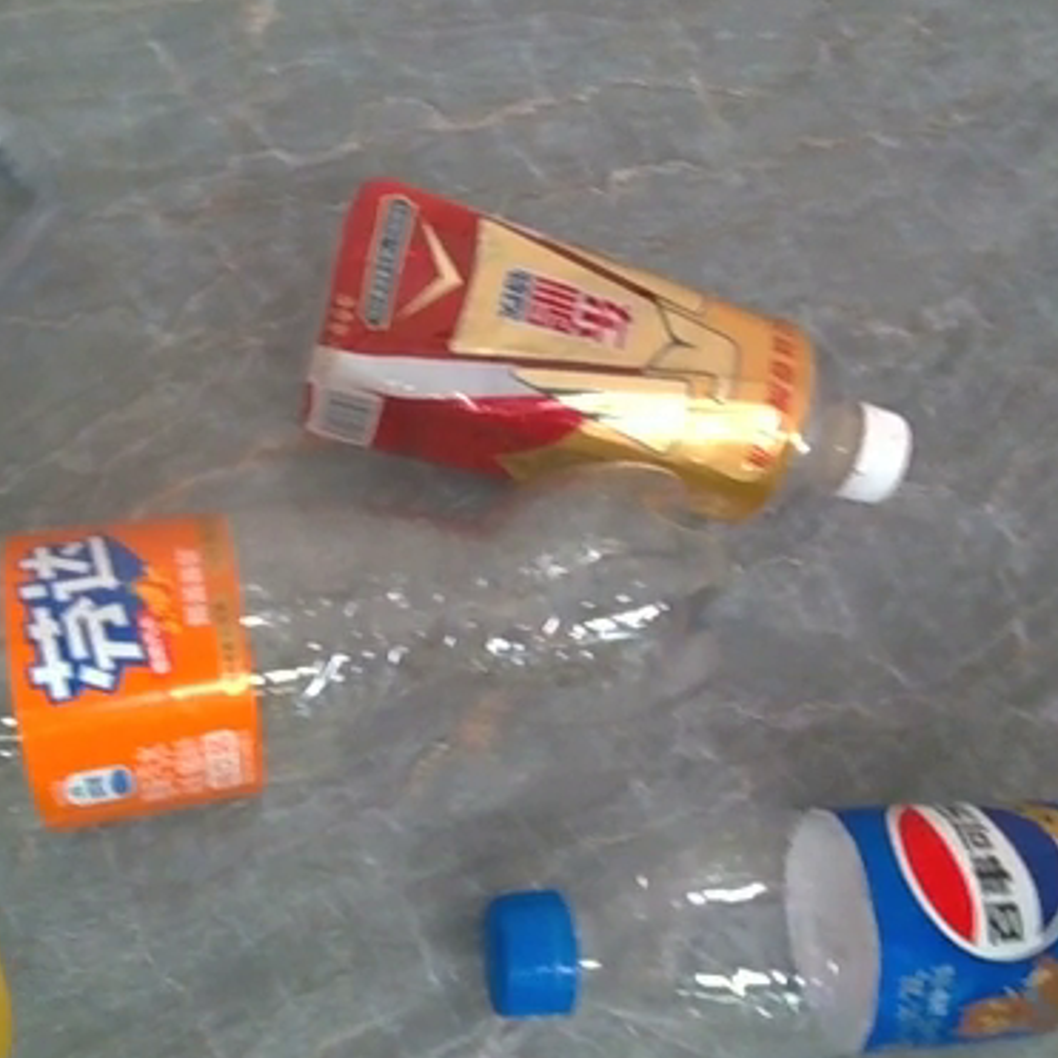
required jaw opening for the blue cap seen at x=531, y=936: 2.3 cm
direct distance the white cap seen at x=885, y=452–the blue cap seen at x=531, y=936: 18.1 cm
